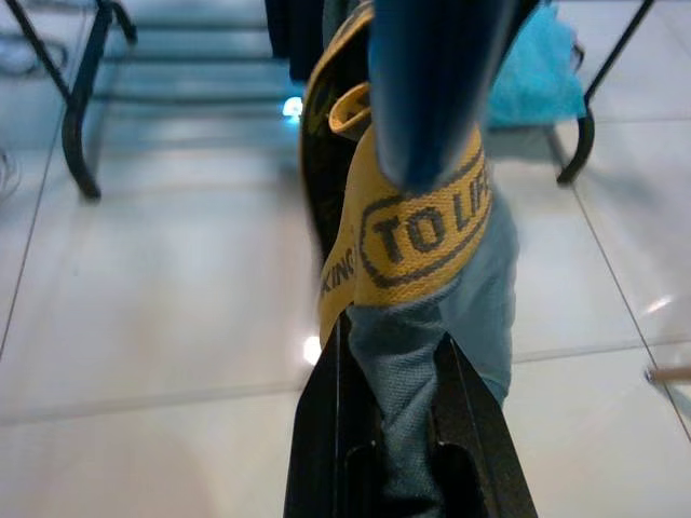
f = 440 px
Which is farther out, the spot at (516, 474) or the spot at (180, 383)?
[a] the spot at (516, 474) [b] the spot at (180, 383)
[b] the spot at (180, 383)
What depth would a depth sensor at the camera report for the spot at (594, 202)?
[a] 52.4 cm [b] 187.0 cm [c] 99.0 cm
[c] 99.0 cm
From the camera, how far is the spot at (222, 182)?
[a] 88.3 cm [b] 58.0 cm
[a] 88.3 cm
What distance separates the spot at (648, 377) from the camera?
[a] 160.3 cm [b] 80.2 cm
[b] 80.2 cm
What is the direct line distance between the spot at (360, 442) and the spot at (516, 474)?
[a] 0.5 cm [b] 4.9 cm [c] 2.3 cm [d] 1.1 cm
[c] 2.3 cm
